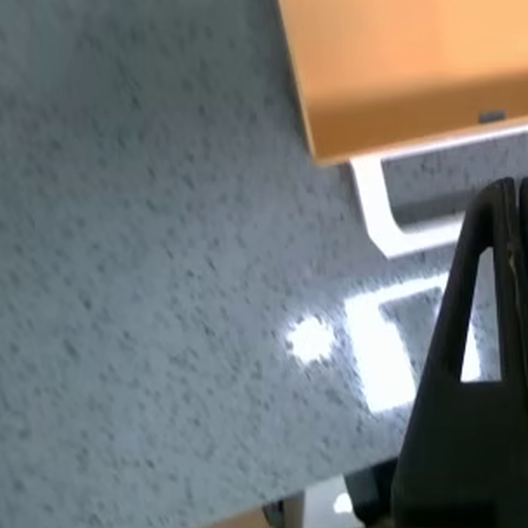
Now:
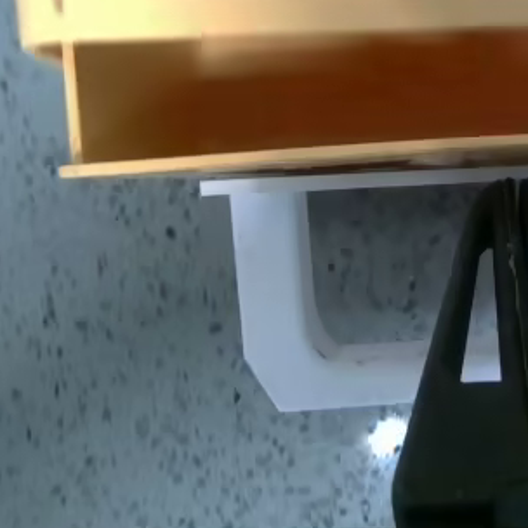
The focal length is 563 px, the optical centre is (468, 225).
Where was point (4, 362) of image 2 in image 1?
[139, 4]
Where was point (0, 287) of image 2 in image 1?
out of view
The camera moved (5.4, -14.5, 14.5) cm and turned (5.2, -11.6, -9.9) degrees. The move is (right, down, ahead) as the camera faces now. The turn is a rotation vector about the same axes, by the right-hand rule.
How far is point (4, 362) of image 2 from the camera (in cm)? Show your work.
In image 1: (139, 4)
Lens distortion: too large to triangulate
Estimated depth ≈ 16.5 cm
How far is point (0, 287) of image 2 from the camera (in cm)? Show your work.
In image 1: out of view, so can't triangulate
Estimated depth ≈ 16.4 cm
